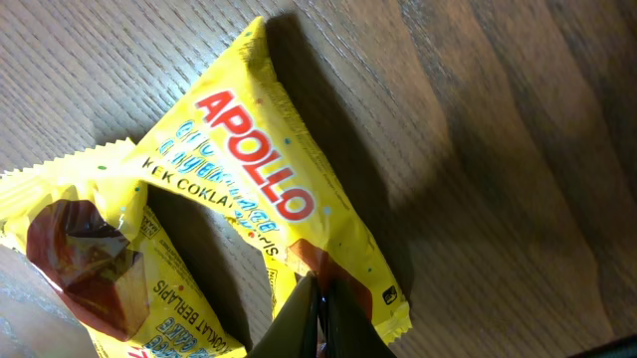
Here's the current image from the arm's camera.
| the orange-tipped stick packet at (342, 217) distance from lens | not in frame |
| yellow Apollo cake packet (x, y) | (260, 189) |
